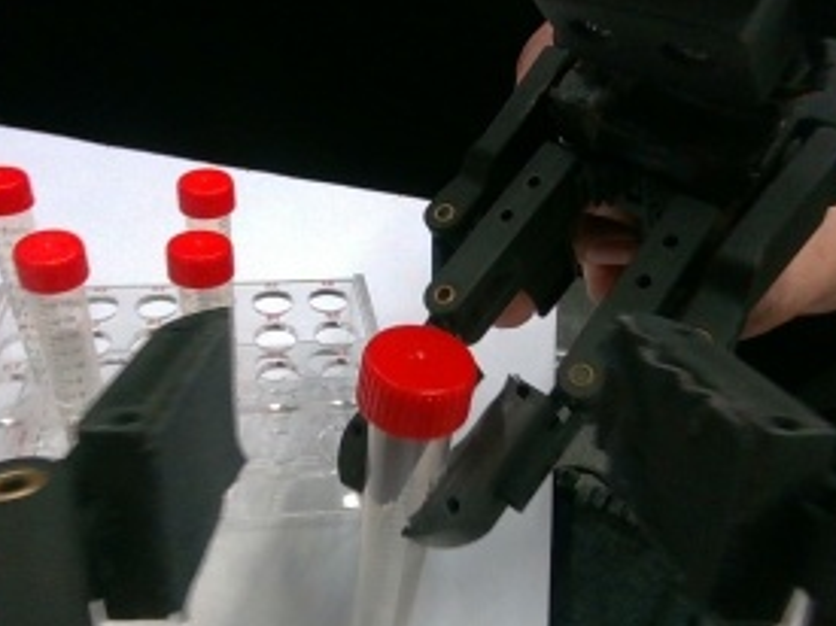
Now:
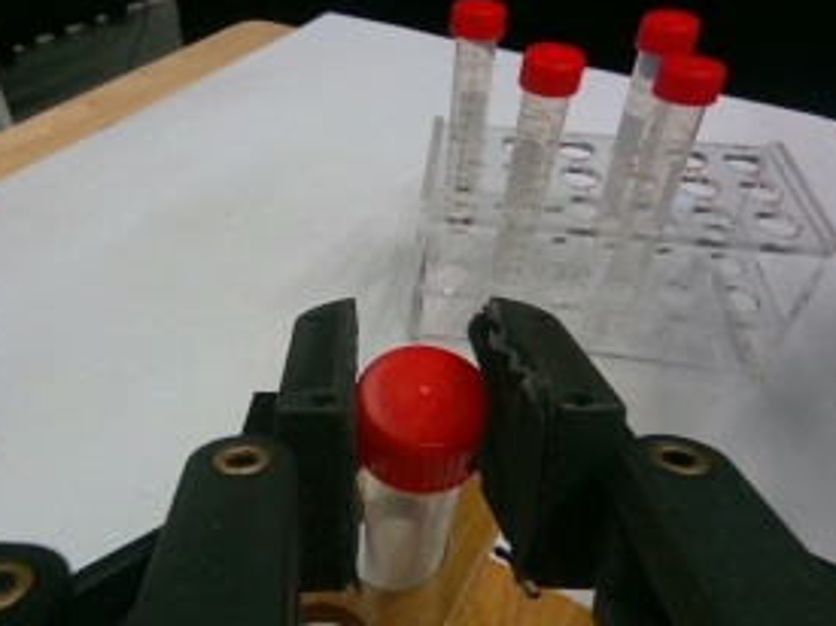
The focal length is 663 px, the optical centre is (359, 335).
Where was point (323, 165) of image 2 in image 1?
out of view
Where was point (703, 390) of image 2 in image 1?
[321, 540]
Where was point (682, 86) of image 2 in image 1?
[187, 272]
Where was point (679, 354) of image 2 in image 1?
[294, 505]
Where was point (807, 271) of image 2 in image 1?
hidden
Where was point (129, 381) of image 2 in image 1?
out of view
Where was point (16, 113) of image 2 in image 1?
out of view
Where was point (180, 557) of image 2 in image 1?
on the gripper
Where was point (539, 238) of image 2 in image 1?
hidden
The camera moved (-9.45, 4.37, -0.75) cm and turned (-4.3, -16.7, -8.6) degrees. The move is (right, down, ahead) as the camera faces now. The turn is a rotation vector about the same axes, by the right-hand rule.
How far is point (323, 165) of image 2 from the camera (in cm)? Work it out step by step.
Match in image 1: out of view, so can't triangulate
Depth by eye: about 42.3 cm
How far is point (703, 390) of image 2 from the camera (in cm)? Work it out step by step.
Match in image 1: (321, 540)
Lens distortion: small
With the camera's turn undone = (321, 540) rotated by (4.3, 16.7, 8.6) degrees = (488, 497)
Parallax in x = 488 - 703 = -215 px
Pixels from centre = 488 - 359 = 129 px
Depth = (focal length * move right - pixels from centre * move ahead) / parallax = (663 * (-9.45) - 129 * (-0.75)) / (-215) = (-6265.35 - (-96.75)) / (-215) = -6168.6 / (-215) = 28.7 cm
